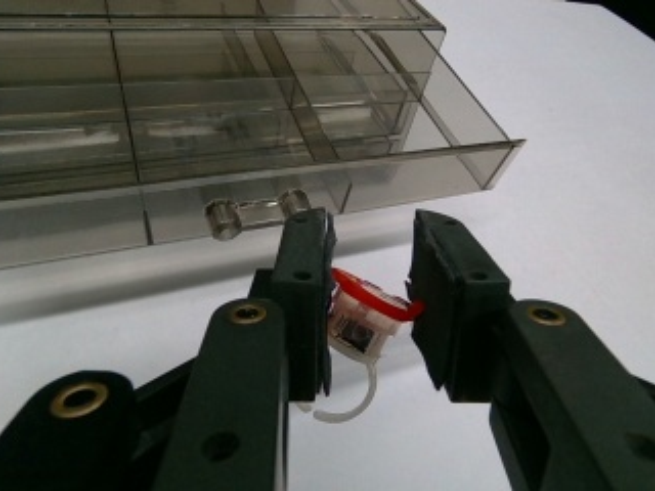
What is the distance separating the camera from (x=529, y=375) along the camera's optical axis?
0.064 meters

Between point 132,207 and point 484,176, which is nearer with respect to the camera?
point 132,207

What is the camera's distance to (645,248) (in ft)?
0.985

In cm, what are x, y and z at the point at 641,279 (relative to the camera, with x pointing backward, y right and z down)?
(-28.0, 20.4, 2.2)

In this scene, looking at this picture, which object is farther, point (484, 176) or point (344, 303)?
point (484, 176)

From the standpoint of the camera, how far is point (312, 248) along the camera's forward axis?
9.2 centimetres

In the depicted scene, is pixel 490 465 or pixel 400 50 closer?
pixel 490 465

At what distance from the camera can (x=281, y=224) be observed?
15.2 cm

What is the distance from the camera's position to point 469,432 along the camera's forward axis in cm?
19.7

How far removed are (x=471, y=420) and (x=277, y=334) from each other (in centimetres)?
16.5

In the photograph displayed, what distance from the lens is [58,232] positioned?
13.4cm

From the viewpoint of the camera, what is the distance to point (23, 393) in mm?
176

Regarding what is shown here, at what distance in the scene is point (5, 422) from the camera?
0.553ft

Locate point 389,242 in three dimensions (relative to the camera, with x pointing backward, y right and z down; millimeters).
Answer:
(-261, 37, -2)

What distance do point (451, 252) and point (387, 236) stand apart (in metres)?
0.176

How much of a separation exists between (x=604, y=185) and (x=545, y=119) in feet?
0.272

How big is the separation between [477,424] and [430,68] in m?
0.172
